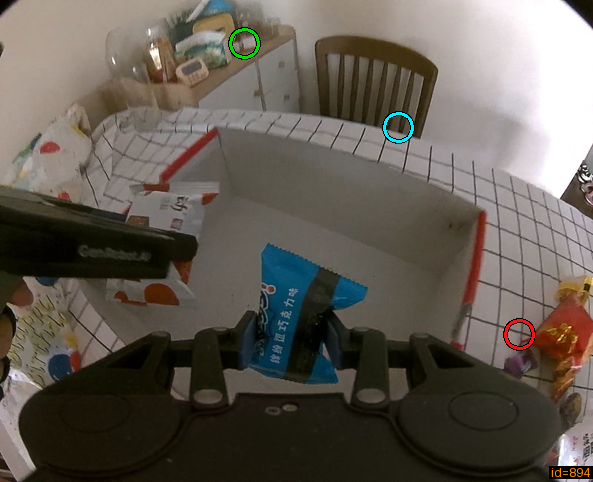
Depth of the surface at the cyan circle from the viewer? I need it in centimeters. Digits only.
86
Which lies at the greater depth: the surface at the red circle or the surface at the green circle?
surface at the green circle
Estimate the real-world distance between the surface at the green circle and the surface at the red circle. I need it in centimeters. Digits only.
95
